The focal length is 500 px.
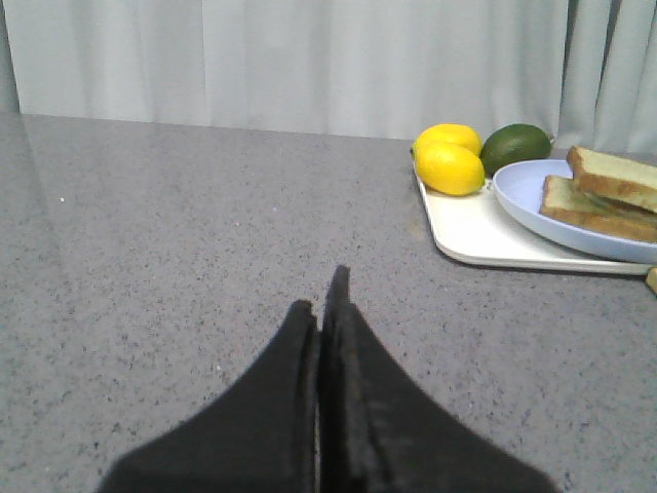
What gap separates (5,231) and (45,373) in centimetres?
20.5

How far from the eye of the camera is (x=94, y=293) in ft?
1.240

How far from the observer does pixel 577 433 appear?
0.929 feet

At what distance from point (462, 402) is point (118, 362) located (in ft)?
0.691

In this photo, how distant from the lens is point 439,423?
6.9cm

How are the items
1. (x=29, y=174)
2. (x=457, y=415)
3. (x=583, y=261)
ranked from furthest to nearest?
(x=29, y=174)
(x=583, y=261)
(x=457, y=415)

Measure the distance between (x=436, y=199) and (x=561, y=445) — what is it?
12.26 inches

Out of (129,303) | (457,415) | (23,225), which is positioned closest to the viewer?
(457,415)

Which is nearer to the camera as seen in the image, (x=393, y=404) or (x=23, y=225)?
(x=393, y=404)

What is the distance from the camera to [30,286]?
382mm

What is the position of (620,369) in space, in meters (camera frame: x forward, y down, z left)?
(0.332, 0.093, -0.189)

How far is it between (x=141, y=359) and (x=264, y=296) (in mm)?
99

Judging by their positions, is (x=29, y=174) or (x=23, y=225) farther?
(x=29, y=174)

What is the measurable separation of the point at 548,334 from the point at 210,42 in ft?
1.842

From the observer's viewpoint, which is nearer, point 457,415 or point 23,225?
point 457,415

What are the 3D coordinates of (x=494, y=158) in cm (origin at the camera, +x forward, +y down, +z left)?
(58.8, -7.8, -19.1)

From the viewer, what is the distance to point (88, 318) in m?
0.352

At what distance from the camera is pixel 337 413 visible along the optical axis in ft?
0.280

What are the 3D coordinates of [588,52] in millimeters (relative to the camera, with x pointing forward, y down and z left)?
(685, -232, -348)

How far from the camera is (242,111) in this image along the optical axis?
73.2cm

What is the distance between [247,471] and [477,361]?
0.303 meters

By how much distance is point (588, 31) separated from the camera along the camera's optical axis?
0.674 m

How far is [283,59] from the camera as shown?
698 mm
